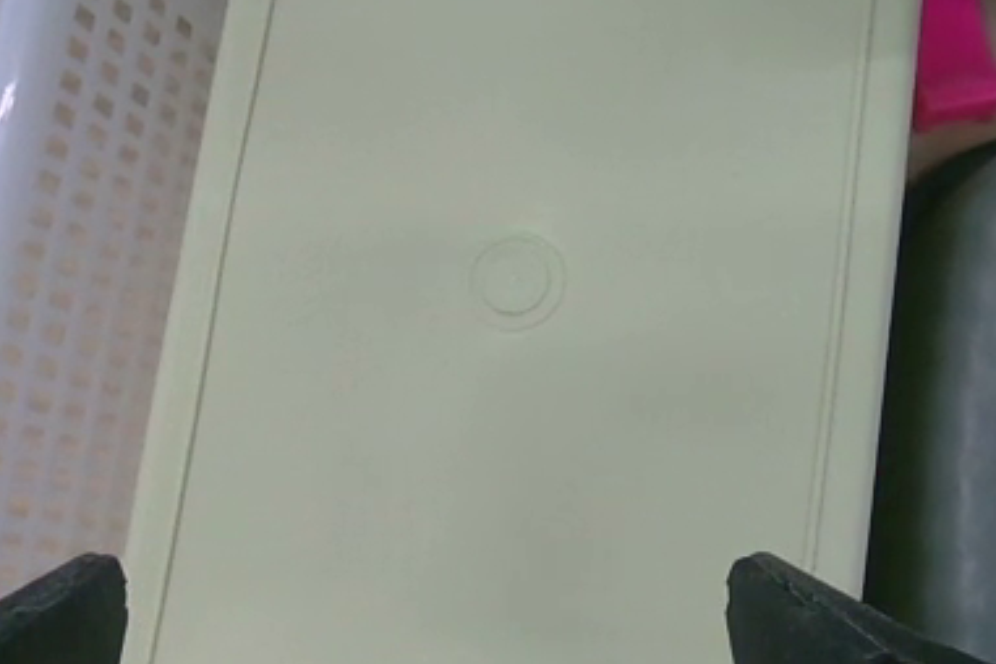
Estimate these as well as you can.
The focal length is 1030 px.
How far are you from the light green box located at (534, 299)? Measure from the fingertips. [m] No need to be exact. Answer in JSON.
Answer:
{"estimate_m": 0.13}
